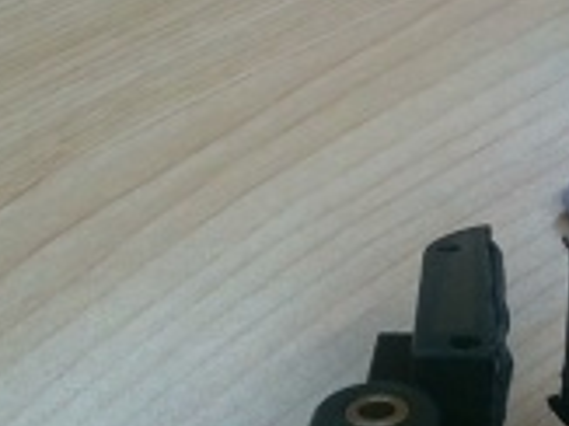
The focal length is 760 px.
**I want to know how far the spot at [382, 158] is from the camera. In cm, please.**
15.0 cm

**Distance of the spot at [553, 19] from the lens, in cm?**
16.1 cm

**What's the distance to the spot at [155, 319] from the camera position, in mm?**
142 mm

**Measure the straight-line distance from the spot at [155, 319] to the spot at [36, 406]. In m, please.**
0.024 m

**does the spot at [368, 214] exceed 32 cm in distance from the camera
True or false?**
False

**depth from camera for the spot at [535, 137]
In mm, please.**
146 mm

